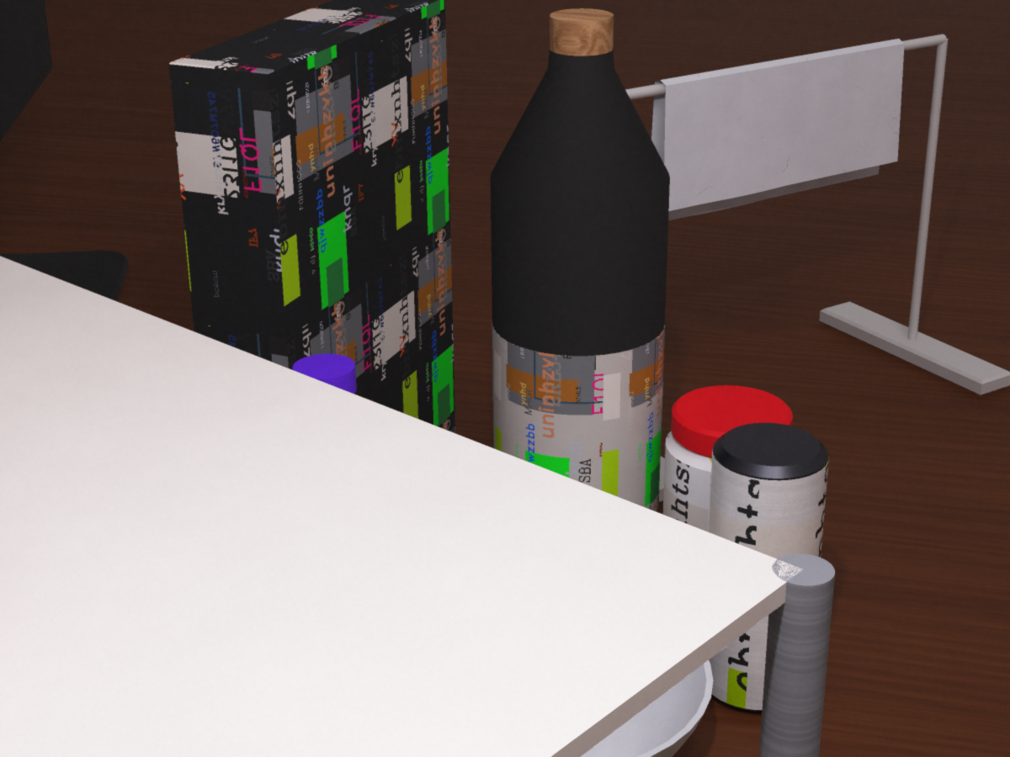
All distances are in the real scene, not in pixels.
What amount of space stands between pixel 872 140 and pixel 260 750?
2.555ft

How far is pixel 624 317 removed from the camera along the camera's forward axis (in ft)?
2.578

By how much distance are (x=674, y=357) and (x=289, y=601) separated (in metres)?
0.747

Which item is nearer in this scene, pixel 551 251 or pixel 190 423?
pixel 190 423

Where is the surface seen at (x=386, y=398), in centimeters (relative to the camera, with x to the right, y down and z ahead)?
(-7.0, 1.2, 95.9)

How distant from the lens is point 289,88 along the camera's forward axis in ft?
2.626

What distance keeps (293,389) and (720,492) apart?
0.799 feet

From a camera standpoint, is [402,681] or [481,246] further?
[481,246]

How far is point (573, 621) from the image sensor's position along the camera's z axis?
1.450ft

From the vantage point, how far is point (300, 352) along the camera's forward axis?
853 mm

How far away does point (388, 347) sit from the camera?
950 mm

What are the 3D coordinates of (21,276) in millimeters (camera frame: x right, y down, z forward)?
(-205, -43, 688)

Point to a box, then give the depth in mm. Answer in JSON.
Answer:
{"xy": [326, 195], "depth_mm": 852}

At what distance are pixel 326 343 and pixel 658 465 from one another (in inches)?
7.50

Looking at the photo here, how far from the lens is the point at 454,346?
119.5 cm

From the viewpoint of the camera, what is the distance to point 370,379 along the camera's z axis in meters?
0.935

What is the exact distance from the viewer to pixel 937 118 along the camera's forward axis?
1.100 metres

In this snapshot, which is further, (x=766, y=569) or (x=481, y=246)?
(x=481, y=246)
